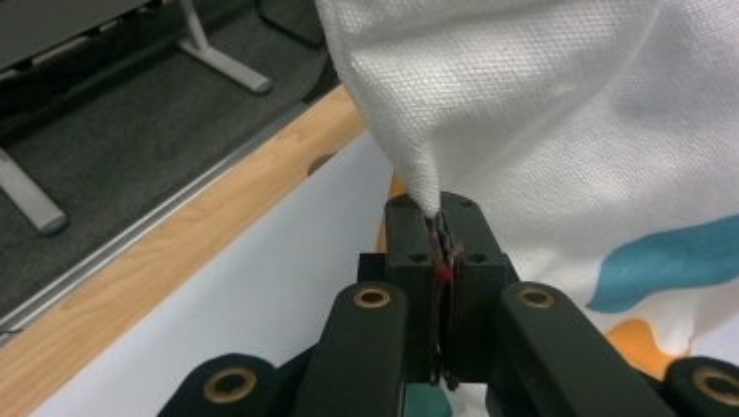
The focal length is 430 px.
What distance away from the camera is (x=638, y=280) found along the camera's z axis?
0.159 meters

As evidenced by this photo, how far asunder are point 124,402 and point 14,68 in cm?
175.4

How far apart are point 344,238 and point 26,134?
5.124 ft

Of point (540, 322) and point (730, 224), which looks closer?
point (540, 322)

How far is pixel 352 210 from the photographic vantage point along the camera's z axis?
1.171 feet

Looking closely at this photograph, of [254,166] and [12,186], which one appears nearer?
[254,166]

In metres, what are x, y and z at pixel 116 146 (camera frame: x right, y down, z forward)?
(-0.782, -0.192, 1.366)

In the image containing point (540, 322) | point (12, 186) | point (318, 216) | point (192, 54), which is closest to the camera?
point (540, 322)

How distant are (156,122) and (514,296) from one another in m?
1.555

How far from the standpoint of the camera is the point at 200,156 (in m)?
1.312

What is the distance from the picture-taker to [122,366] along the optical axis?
29.0 centimetres

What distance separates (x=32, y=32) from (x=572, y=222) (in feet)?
5.532

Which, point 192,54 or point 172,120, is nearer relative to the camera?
point 172,120

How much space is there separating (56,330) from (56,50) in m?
1.781

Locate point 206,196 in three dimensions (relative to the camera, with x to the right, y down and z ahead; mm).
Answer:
(-151, -11, 407)

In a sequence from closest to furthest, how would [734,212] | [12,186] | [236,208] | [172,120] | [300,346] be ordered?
[734,212], [300,346], [236,208], [12,186], [172,120]

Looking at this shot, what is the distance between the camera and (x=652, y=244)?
0.506 feet

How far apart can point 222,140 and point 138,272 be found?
1.056 meters

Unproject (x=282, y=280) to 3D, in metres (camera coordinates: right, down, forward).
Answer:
(-0.064, 0.053, 0.322)

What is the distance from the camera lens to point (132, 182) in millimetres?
1262

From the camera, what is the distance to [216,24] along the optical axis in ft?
5.922

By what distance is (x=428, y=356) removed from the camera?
85mm

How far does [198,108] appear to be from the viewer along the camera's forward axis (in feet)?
4.776
